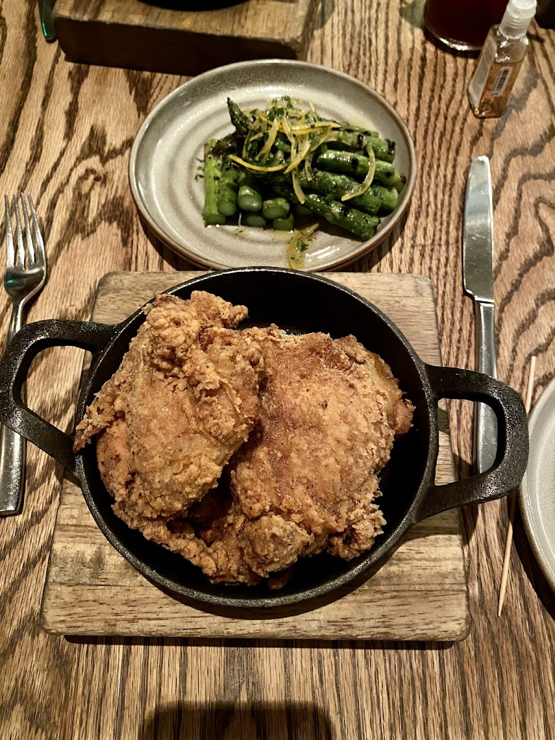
> I'm trying to tell which is farther from the camera, the ceramic plate near x=209, y=119 or the wooden toothpick.
The ceramic plate is more distant.
> I'm trying to tell which is farther from the camera, the fried chicken piece near x=296, y=466 or the table knife.
The table knife is more distant.
> need width of the grilled asparagus spear near x=359, y=167
Close to 0.013 metres.
> Depth of the grilled asparagus spear near x=359, y=167 from the viewer?
Maybe 0.423 metres.
> Width of the ceramic plate near x=209, y=119 please.
It's about 0.196 metres across.
